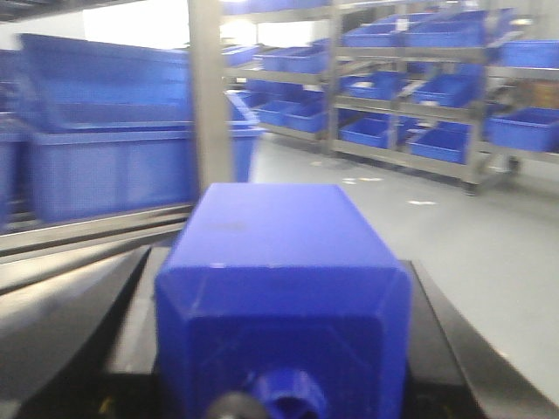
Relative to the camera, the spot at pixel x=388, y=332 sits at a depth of 2.7 in.
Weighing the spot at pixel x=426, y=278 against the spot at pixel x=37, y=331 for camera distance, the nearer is the spot at pixel x=37, y=331.
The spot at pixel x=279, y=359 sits 2.8 in from the camera.
